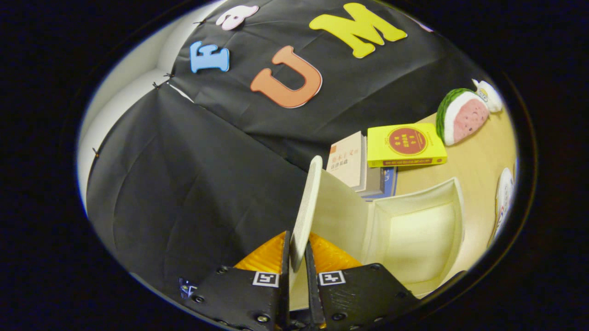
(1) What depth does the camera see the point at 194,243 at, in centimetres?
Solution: Somewhere near 53.2 centimetres.
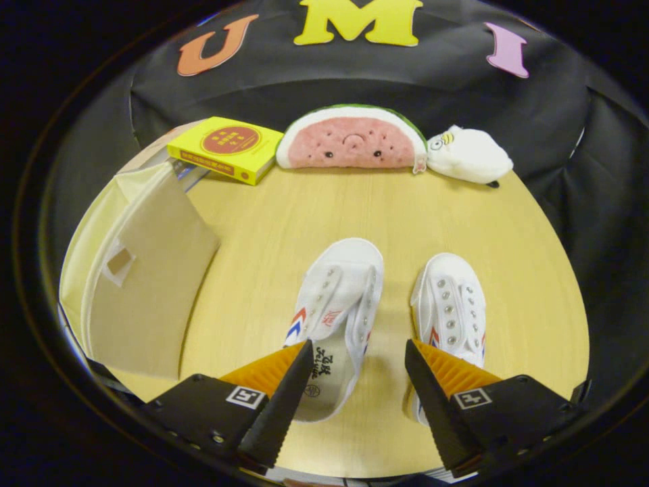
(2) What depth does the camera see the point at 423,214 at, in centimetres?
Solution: Somewhere near 32.5 centimetres.
